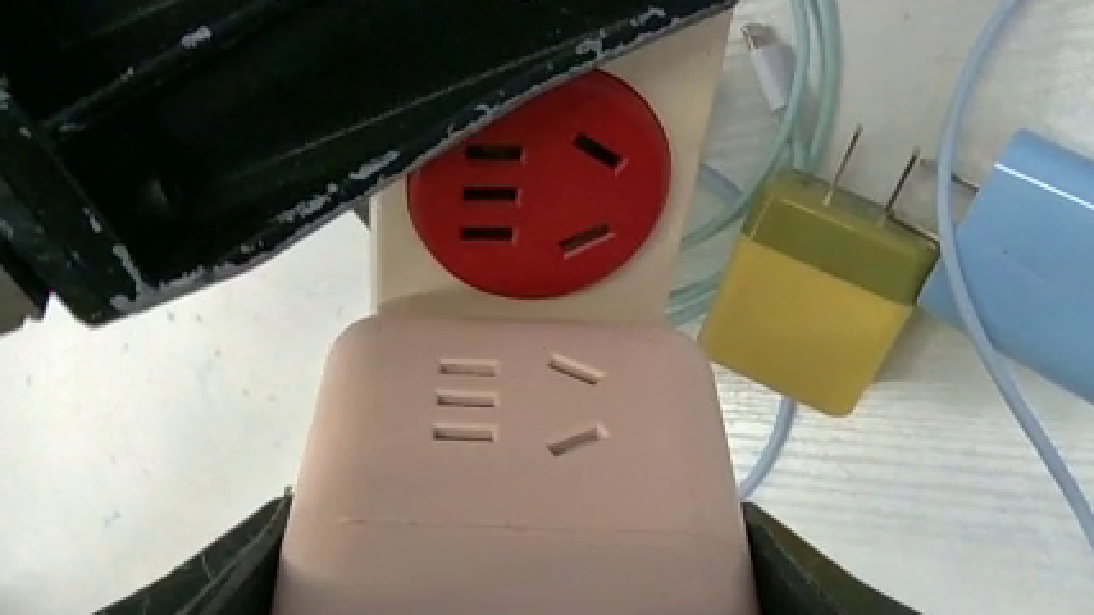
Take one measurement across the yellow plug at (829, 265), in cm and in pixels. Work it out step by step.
Actual span ~ 4.0 cm
Opposite edges: (743, 225), (912, 305)
Span in the image = sqrt((912 - 743)**2 + (305 - 225)**2) = 187 px
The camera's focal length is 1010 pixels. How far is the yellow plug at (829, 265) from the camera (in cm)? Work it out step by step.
Depth = focal length * actual span / span in the image = 1010 * 4.0 / 187 = 21.6 cm
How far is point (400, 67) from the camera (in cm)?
11.4
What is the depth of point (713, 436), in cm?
13.0
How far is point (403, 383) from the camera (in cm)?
13.3
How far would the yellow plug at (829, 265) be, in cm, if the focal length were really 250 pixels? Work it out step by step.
Depth = focal length * actual span / span in the image = 250 * 4.0 / 187 = 5.3 cm
